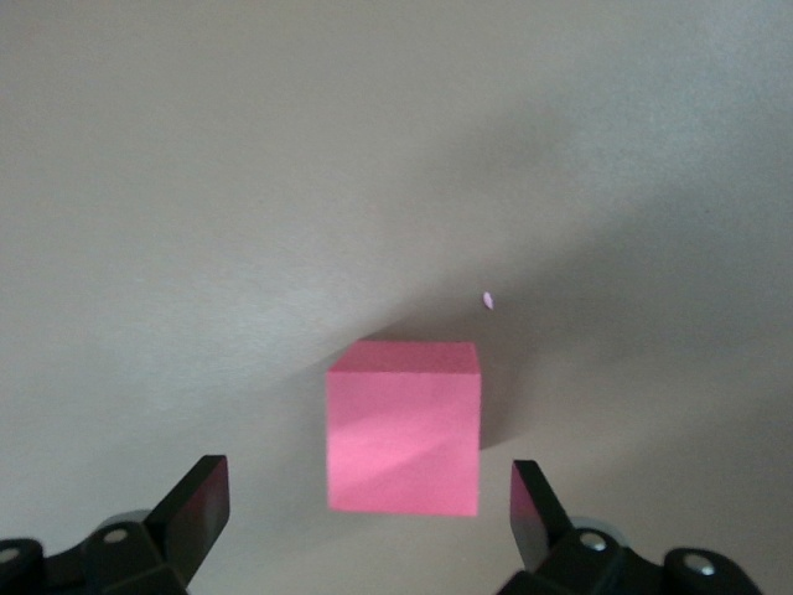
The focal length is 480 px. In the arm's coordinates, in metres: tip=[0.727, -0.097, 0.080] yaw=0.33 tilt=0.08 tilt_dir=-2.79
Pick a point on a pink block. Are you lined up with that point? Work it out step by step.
Pink block: pixel (403, 399)
Going straight down, the gripper lands at: (379, 454)
Gap right in the image ≈ 0.010 m
Gap up in the image ≈ 0.023 m
Image right, in the arm's axes = (cos(yaw), sin(yaw)) = (cos(0.33), sin(0.33)) = (0.946, 0.324)
Image up, in the arm's axes = (-sin(yaw), cos(yaw)) = (-0.324, 0.946)
Move = gap right * image right + gap up * image up = 0.010 * (0.946, 0.324) + 0.023 * (-0.324, 0.946) = (0.002, 0.025) m
Target = tip + move = (0.727, -0.097) + (0.002, 0.025) = (0.729, -0.072) m
Length of the move = sqrt(0.002^2 + 0.025^2) = 0.025 m
Lined up (within 0.02 m)? 0.025 >= 0.02, so no
